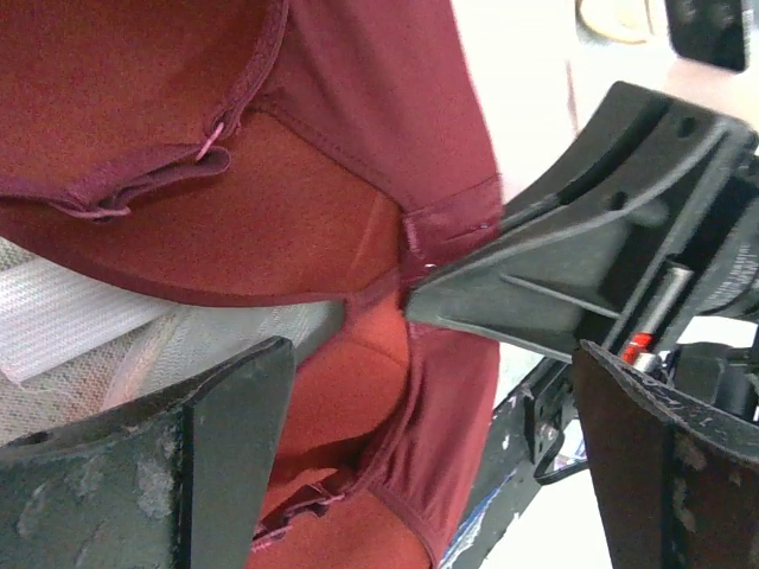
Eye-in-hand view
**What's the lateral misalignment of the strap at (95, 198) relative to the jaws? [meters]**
Left 0.071 m

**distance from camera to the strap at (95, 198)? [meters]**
0.110 m

